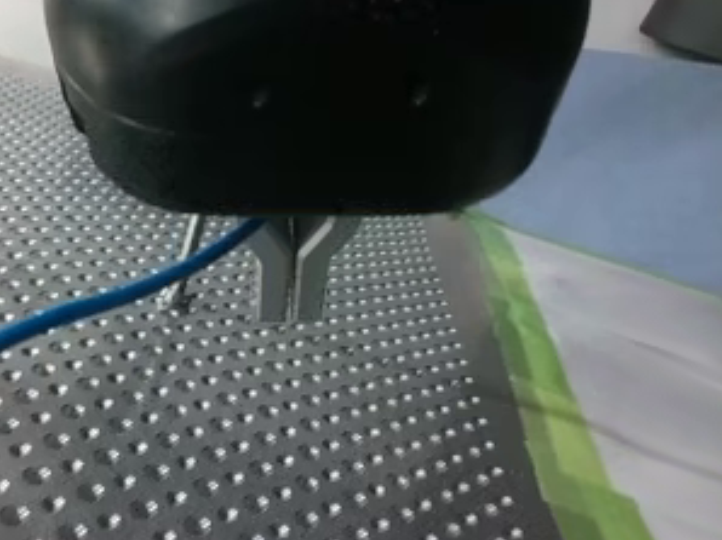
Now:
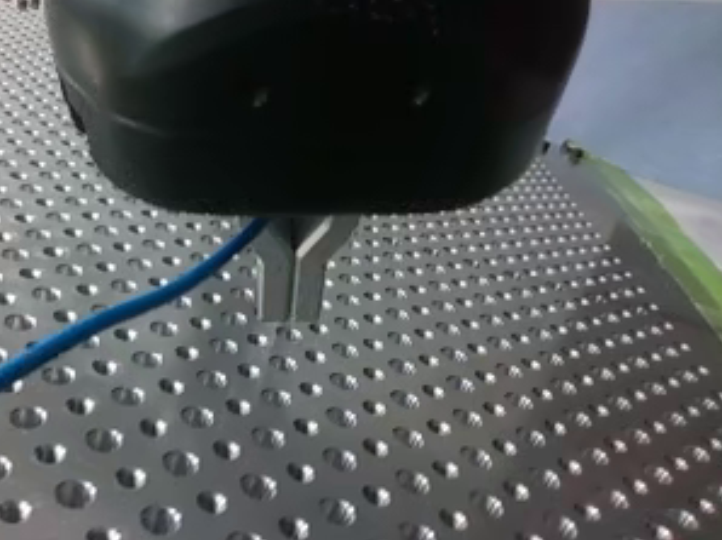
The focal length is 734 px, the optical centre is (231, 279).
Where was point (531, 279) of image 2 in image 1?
[364, 354]
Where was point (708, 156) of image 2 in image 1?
[591, 204]
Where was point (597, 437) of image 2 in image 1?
[367, 515]
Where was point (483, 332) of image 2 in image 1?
[300, 414]
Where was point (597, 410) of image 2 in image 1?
[378, 488]
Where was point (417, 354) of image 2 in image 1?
[233, 439]
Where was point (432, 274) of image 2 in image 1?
[272, 354]
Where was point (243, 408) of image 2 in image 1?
[62, 499]
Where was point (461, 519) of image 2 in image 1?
out of view
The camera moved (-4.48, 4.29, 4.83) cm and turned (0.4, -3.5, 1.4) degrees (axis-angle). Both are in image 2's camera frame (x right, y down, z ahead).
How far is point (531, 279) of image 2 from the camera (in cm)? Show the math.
In image 1: (364, 354)
Lens distortion: small
With the camera's turn undone = (364, 354) rotated by (-0.4, 3.5, -1.4) degrees = (413, 356)
Disparity in x = 413 − 531 = -118 px
Pixels from centre = 413 − 231 = 182 px
Depth = (focal length × move right − pixels from centre × move ahead) / disparity = (734 × (-4.48) − 182 × 4.83) / (-118) = (-3288.32 − 879.06) / (-118) = -4167.38 / (-118) = 35.3 cm
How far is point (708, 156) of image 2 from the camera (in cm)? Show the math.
In image 1: (591, 204)
Lens distortion: small
With the camera's turn undone = (591, 204) rotated by (-0.4, 3.5, -1.4) degrees = (646, 197)
Disparity in x = 646 − 708 = -62 px
Pixels from centre = 646 − 231 = 415 px
Depth = (focal length × move right − pixels from centre × move ahead) / disparity = (734 × (-4.48) − 415 × 4.83) / (-62) = (-3288.32 − 2004.45) / (-62) = -5292.77 / (-62) = 85.4 cm
